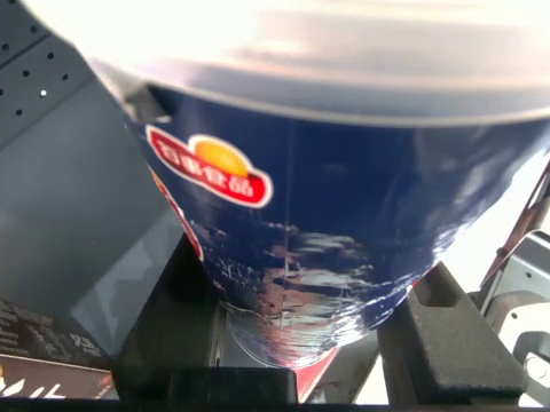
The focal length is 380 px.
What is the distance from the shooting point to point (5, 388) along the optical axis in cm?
14.3

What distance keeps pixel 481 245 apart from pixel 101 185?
41.5 cm

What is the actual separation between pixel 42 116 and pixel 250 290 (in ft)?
1.108

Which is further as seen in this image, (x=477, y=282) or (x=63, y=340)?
(x=477, y=282)

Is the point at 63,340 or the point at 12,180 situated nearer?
the point at 63,340

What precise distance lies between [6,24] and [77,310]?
0.701ft

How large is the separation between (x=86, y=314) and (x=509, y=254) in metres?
0.424

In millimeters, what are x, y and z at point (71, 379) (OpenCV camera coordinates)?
(-101, 86, 181)

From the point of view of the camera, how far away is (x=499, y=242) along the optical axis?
44.9 centimetres

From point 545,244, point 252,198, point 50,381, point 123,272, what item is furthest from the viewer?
point 545,244

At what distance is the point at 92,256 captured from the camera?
279 millimetres

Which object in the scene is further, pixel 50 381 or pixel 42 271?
pixel 42 271

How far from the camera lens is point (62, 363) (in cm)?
17.0

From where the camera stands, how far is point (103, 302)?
260mm

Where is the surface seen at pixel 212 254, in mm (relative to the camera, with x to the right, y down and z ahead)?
(-11, 9, 68)

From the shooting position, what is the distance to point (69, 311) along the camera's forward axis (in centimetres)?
25.5

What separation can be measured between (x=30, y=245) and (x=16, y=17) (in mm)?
170

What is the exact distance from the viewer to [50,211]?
0.294 m

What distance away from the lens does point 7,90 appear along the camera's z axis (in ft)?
0.959

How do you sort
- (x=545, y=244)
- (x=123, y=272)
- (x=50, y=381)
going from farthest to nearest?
1. (x=545, y=244)
2. (x=123, y=272)
3. (x=50, y=381)

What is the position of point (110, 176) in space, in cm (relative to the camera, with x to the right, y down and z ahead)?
(-13.6, -2.4, 30.8)

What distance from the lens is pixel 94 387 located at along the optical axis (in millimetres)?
205

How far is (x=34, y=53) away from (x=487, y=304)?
48.2cm
